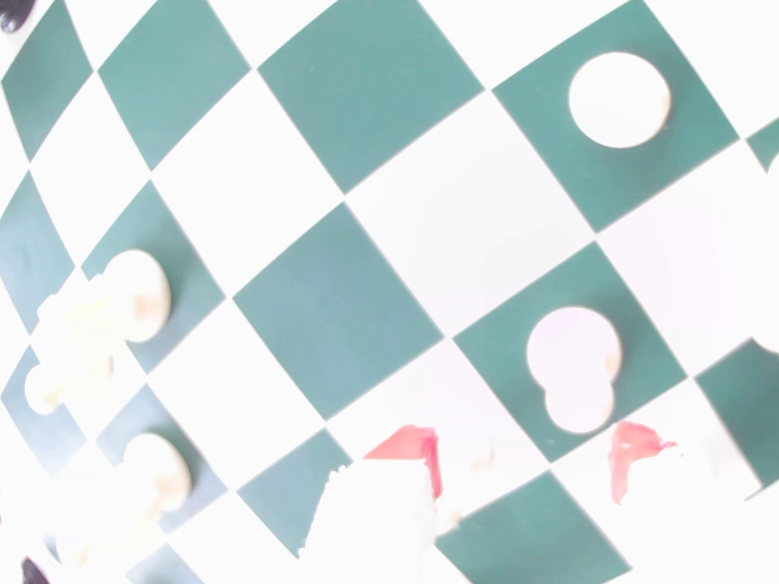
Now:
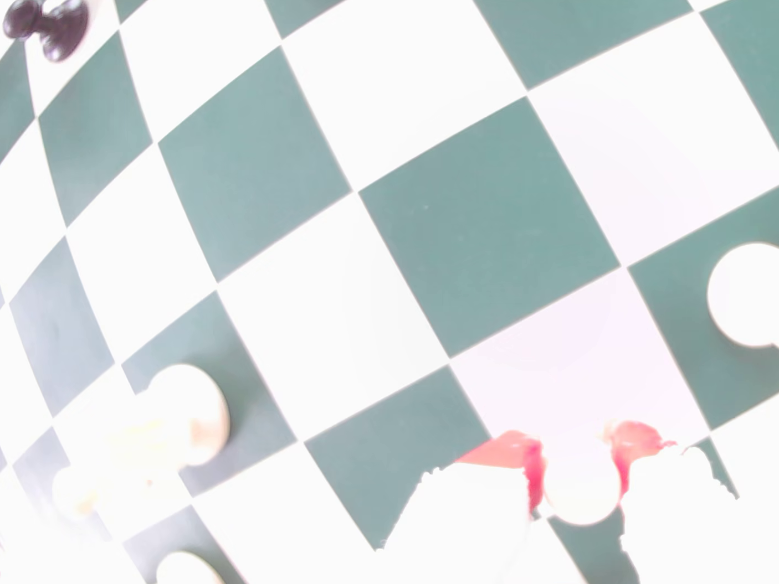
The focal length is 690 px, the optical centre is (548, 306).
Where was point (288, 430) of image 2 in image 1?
[218, 289]
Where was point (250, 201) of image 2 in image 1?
[172, 97]
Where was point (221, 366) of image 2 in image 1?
[160, 244]
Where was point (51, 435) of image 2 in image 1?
[29, 352]
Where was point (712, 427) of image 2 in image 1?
[596, 230]
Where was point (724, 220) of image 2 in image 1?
[578, 36]
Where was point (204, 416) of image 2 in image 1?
[147, 291]
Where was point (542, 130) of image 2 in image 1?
out of view
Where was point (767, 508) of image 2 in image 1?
[669, 312]
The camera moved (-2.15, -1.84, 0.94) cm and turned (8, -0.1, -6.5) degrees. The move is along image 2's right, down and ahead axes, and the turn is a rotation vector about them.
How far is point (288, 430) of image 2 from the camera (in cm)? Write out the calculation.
Same point in image 1: (218, 289)
Lens distortion: too large to triangulate
Depth by eye ~ 13.0 cm
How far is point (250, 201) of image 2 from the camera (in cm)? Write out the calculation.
Same point in image 1: (172, 97)
Lens distortion: too large to triangulate
Depth by eye ~ 12.4 cm
